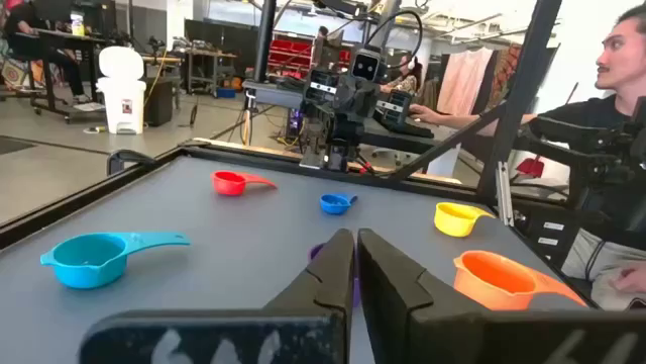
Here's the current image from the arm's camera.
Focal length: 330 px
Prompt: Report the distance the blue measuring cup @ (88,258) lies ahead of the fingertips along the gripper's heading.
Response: 0.194 m

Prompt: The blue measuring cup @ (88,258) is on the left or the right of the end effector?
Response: Left

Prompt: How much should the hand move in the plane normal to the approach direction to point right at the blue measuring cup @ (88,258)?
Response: 0.259 m to the left; 0.132 m down

